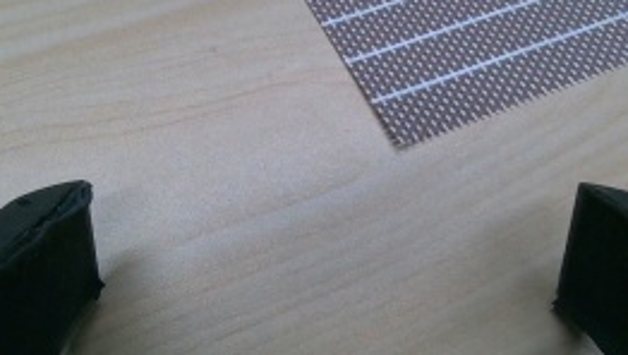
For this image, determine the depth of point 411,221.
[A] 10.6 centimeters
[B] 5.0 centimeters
A

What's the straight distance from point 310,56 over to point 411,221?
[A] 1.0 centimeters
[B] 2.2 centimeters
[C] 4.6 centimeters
C

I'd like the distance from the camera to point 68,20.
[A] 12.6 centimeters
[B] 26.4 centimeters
A

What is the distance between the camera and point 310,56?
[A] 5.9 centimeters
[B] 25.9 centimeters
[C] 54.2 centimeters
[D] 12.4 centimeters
D

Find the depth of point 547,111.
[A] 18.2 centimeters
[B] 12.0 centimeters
B

